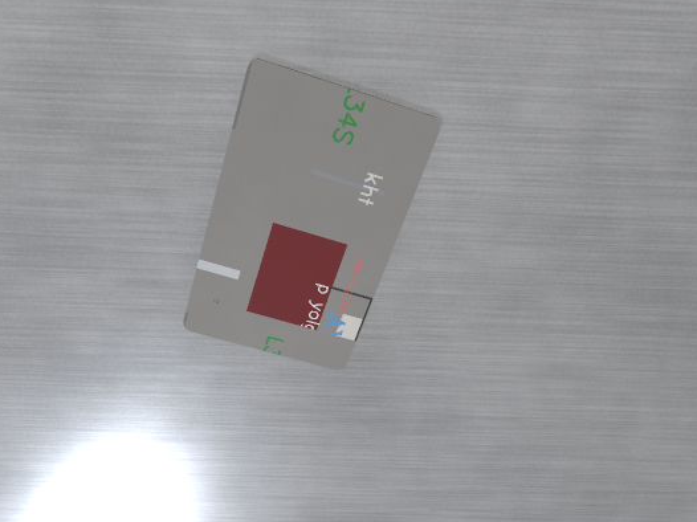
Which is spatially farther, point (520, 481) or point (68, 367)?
point (520, 481)

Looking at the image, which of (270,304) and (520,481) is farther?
(520,481)

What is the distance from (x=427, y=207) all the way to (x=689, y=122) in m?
0.074

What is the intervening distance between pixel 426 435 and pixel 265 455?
2.23 inches

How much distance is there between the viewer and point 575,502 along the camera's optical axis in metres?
0.237

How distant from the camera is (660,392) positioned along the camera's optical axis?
0.712 feet

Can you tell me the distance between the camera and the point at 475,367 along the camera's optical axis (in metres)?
0.211

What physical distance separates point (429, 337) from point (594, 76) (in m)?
0.089

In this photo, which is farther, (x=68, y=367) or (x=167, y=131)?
(x=68, y=367)

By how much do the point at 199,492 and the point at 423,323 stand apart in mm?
105

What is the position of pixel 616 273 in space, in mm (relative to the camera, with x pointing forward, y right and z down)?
(198, 82, 4)

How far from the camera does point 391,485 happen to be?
0.759 ft

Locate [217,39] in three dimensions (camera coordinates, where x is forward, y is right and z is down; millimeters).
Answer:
(166, -34, -57)

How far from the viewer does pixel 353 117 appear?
0.573ft

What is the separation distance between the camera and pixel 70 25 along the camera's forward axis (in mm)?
163

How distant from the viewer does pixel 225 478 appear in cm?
22.8

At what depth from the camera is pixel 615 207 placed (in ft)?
0.619

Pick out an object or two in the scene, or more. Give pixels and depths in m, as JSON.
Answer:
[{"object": "card", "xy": [305, 215], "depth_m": 0.186}]
